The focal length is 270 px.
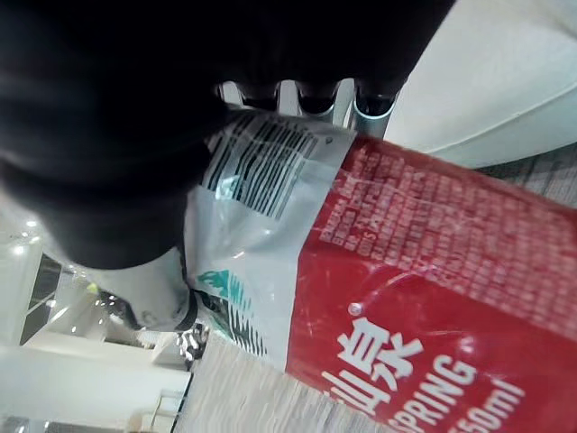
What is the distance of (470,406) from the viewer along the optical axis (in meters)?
0.07

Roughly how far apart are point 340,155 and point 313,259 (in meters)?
0.03

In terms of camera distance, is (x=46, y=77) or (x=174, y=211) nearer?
(x=46, y=77)

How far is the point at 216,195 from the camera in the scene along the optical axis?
2.77 inches

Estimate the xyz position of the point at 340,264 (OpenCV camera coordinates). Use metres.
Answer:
(0.015, 0.010, 0.069)

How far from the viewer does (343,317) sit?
0.07 metres

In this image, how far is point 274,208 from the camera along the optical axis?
0.07 metres

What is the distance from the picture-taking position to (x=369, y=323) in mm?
72

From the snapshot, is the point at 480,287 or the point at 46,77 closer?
the point at 46,77

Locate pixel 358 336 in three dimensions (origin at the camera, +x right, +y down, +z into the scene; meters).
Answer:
(0.021, 0.029, 0.073)

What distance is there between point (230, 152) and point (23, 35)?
0.04 meters

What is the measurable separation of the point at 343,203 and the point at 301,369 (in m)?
0.05

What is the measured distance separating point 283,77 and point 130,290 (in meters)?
0.07

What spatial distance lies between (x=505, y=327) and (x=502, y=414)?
2.3 centimetres

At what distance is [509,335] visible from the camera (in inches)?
2.51

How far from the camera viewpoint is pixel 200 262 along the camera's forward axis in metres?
0.08

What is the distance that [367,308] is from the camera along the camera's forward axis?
0.07m

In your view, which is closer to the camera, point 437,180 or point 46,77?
point 46,77

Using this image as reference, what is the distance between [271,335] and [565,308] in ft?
0.24

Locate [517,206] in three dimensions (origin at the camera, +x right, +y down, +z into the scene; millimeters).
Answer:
(62, -5, 71)

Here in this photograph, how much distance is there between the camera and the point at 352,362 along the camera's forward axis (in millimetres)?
76
